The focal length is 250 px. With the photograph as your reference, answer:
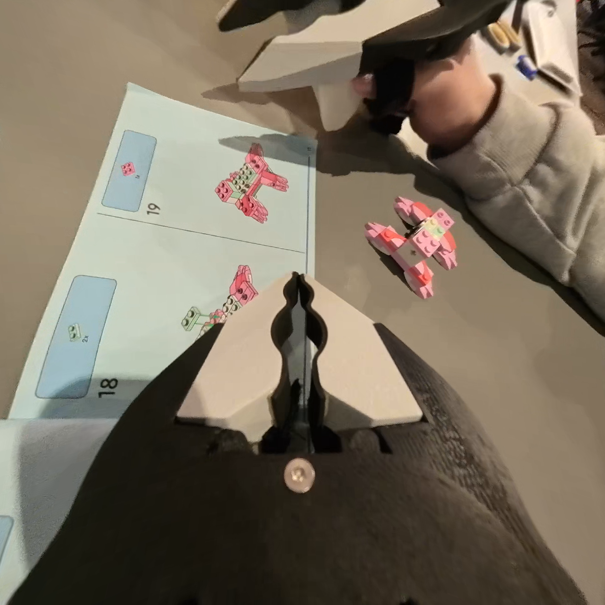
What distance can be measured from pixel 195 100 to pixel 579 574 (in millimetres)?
399

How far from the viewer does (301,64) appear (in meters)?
0.129

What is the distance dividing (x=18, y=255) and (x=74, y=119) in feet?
0.282

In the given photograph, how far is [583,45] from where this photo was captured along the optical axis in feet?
8.999

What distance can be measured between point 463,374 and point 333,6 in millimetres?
247

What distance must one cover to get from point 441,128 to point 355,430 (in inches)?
9.07

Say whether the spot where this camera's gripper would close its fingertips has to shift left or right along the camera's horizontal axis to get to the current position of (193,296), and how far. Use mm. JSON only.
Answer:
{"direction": "left", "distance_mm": 58}

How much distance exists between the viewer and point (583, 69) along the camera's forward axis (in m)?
2.708

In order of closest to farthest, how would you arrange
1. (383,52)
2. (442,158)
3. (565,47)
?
(383,52) < (442,158) < (565,47)

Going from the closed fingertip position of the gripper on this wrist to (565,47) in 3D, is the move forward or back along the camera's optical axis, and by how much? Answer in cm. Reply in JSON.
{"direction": "forward", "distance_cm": 32.8}

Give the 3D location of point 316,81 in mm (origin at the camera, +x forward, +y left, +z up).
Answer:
(136, -8, 118)

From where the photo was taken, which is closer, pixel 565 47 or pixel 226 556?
pixel 226 556

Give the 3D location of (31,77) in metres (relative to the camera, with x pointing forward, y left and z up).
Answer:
(0.142, 0.152, 0.126)

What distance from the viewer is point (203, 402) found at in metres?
0.068

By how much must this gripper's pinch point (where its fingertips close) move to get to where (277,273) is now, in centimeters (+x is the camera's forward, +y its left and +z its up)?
(0.3, 1.6, 0.2)

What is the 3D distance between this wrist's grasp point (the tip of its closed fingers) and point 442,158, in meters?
0.171

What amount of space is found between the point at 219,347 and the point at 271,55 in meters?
0.146

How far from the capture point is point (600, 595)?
0.161 m

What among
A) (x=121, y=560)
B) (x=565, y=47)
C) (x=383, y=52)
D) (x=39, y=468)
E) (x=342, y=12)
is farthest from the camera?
(x=565, y=47)

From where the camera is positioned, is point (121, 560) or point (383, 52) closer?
point (121, 560)

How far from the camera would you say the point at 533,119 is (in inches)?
7.33

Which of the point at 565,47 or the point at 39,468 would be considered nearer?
the point at 39,468

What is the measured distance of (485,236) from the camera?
0.236 metres

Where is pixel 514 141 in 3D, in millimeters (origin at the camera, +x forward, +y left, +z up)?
(190, -159, 120)

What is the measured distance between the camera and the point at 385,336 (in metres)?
0.091

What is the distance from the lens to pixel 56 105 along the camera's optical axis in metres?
0.142

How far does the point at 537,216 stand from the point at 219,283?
254 mm
